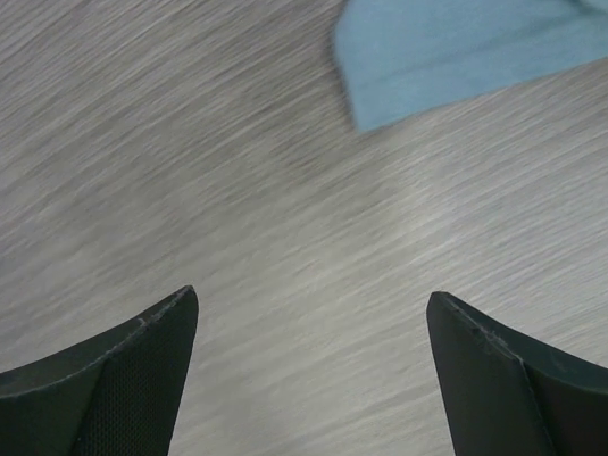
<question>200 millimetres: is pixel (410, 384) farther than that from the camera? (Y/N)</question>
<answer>Y</answer>
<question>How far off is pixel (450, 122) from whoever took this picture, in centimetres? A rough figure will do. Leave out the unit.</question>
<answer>23</answer>
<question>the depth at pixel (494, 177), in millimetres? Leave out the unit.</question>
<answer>240</answer>
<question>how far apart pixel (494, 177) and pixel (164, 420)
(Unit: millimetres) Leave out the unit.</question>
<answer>203</answer>
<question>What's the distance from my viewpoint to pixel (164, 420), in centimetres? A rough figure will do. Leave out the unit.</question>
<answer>12</answer>
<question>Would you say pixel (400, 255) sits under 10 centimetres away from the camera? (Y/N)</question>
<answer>N</answer>
